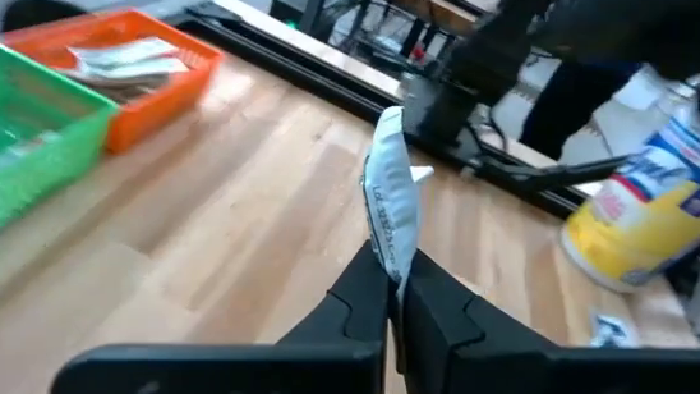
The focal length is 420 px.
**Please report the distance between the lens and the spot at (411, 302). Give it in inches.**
about 3.1 in

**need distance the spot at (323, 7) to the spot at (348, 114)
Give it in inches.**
about 44.0 in

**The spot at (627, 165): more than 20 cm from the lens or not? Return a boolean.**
true

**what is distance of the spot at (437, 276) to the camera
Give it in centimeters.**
about 8.3 cm

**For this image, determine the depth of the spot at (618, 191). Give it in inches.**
about 17.4 in

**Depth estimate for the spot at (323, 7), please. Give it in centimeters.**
about 149.5 cm

